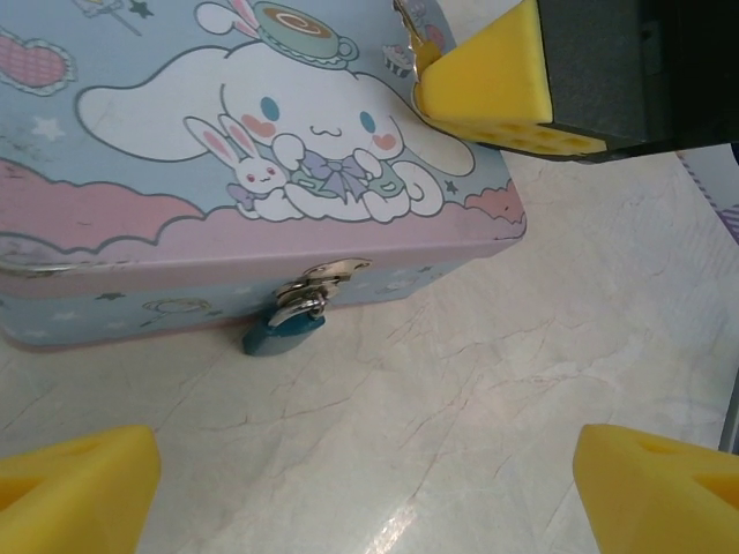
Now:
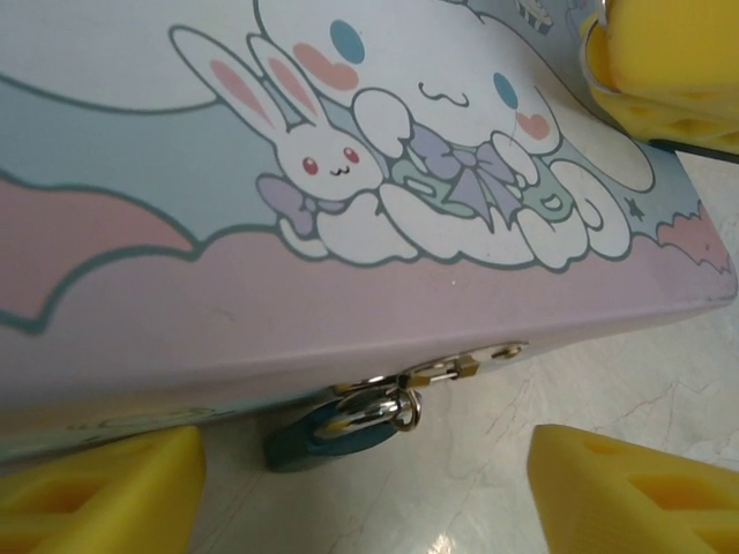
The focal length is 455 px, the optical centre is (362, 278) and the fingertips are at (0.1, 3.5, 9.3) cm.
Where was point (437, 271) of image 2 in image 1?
[312, 223]
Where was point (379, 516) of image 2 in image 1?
[306, 377]
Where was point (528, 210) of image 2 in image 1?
[371, 192]
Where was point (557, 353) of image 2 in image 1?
[449, 289]
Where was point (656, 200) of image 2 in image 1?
[471, 180]
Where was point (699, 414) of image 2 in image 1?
[568, 343]
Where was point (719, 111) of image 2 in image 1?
[492, 129]
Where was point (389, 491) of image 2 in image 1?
[313, 364]
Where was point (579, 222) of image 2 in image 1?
[405, 196]
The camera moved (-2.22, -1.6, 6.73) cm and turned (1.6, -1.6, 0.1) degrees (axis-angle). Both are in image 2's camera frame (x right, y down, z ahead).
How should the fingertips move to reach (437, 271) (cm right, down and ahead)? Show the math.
Match in image 1: (312, 223)
Lens distortion: small
With the camera's turn undone = (312, 223) rotated by (-1.6, 1.6, -0.1) degrees = (325, 236)
Parallax in x = 325 - 437 = -112 px
Pixels from centre = 325 - 362 = -37 px
Depth = (focal length · move right - pixels from centre · move ahead) / parallax = (455 · (-2.22) - (-37) · 6.73) / (-112) = (-1010.1 - (-249.01)) / (-112) = -761.09 / (-112) = 6.8 cm
Right of the camera = (x - centre x) · depth / focal length = (437 - 362) · 6.8 / 455 = 1.1 cm
Down from the camera = (y - centre y) · depth / focal length = (271 - 278) · 6.8 / 455 = -0.1 cm
From the fingertips = (right, down, depth) - fingertips = (1.1, -0.1, 6.8) - (0.1, 3.5, 9.3) = (1.0, -3.6, -2.5) cm
Is that point where the fingertips would close? no
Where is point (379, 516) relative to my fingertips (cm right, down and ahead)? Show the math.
Match in image 1: (306, 377)
Lens distortion: small
With the camera's turn undone = (306, 377) rotated by (-1.6, 1.6, -0.1) degrees = (319, 390)
Parallax in y = 390 - 516 = -126 px
Pixels from centre = 390 - 278 = 112 px
Depth = (focal length · move down - pixels from centre · move ahead) / parallax = (455 · (-1.6) - 112 · 6.73) / (-126) = (-728 - 753.76) / (-126) = -1481.76 / (-126) = 11.8 cm
Right of the camera = (x - centre x) · depth / focal length = (379 - 362) · 11.8 / 455 = 0.4 cm
Down from the camera = (y - centre y) · depth / focal length = (516 - 278) · 11.8 / 455 = 6.2 cm
From the fingertips = (right, down, depth) - fingertips = (0.4, 6.2, 11.8) - (0.1, 3.5, 9.3) = (0.3, 2.7, 2.5) cm
Is that point where the fingertips would close? no
